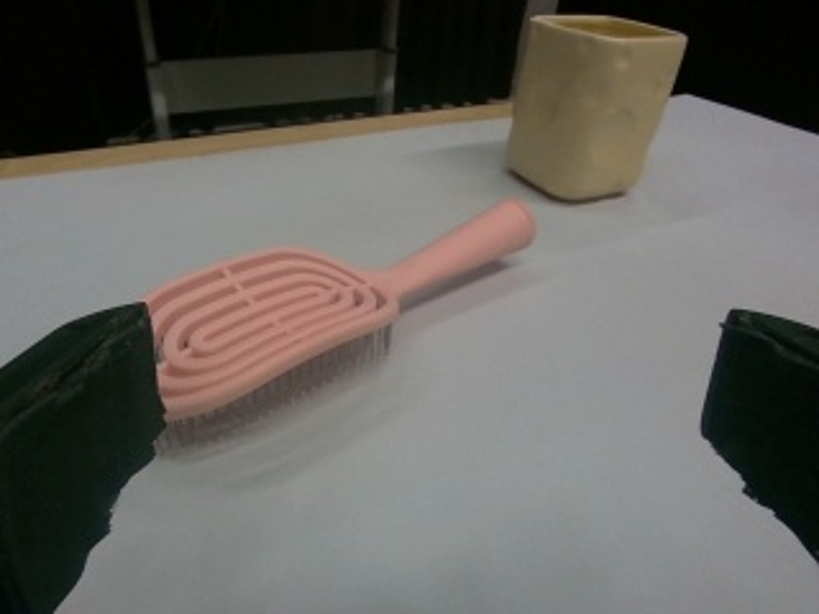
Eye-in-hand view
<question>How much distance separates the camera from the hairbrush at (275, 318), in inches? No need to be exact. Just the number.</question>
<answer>9</answer>
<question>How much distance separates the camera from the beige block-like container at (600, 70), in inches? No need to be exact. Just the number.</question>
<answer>14</answer>
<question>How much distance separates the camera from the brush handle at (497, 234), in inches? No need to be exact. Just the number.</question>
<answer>12</answer>
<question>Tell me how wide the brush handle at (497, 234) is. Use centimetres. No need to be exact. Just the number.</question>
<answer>2</answer>
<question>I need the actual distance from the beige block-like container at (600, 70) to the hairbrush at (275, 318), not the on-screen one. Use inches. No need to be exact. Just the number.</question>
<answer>11</answer>
